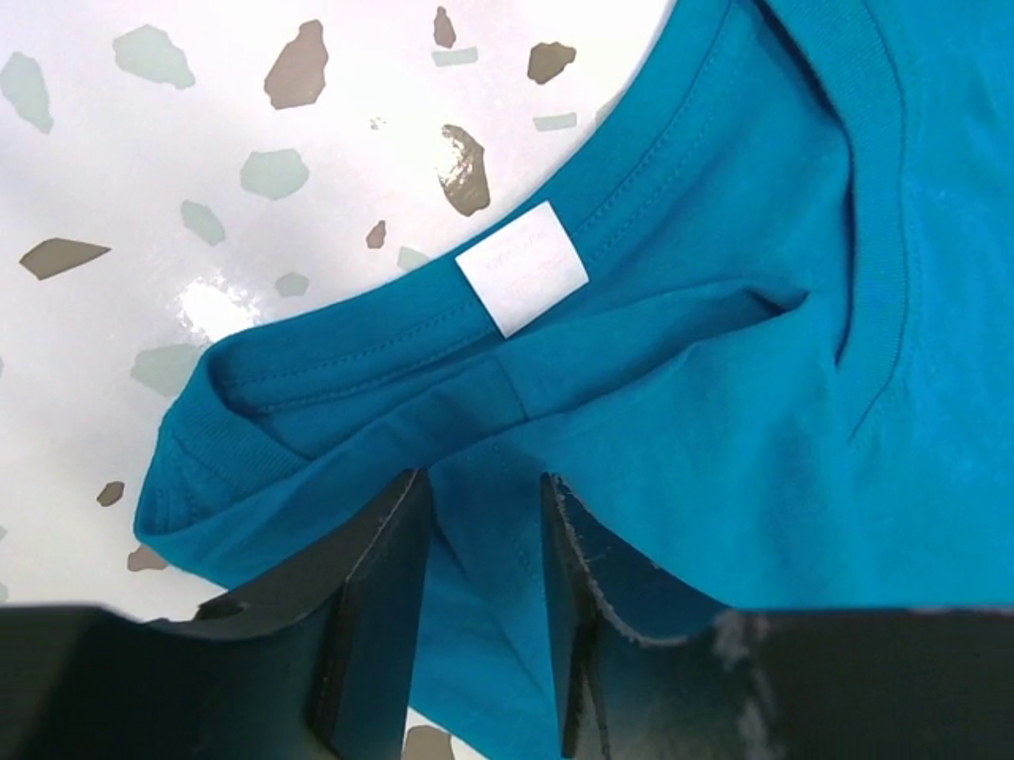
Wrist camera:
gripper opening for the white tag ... 25 mm.
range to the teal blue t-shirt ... 153 mm.
